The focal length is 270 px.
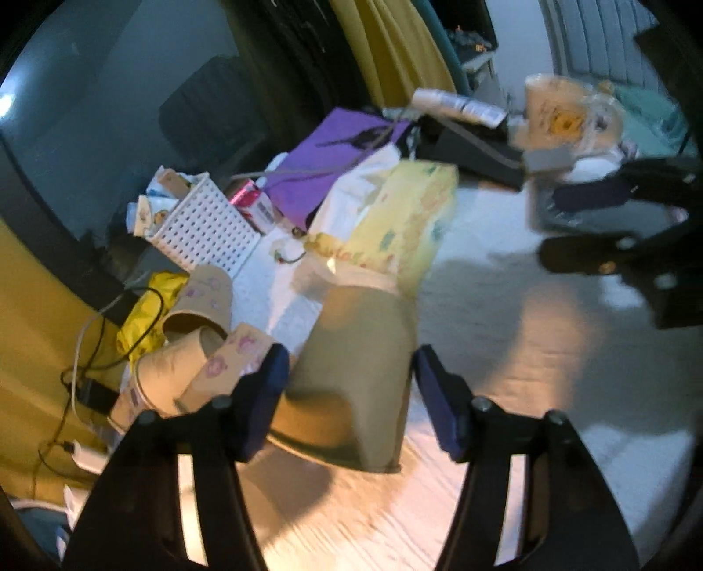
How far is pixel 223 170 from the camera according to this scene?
56.7cm

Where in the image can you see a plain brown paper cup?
[352, 378]

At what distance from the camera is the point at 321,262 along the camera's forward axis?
20.4 cm

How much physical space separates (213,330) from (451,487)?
0.718ft

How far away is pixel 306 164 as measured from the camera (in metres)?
0.329

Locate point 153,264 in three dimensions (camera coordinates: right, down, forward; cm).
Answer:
(-29.2, -2.9, 32.3)

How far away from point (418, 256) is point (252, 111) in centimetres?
74.6

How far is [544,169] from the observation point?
0.195 meters

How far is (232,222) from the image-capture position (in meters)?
0.297

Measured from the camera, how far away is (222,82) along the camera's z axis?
0.515 metres

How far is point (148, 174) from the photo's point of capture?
37.1 centimetres

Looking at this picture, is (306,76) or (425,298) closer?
(425,298)

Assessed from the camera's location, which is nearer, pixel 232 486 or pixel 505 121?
pixel 232 486

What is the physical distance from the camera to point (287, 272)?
278 millimetres

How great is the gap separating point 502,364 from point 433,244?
0.327 feet

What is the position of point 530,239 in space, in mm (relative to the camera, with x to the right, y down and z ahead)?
(151, -37, 185)

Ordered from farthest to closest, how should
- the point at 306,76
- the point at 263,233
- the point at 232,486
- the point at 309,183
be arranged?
the point at 306,76 > the point at 263,233 > the point at 309,183 > the point at 232,486

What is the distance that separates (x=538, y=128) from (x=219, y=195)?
0.386m
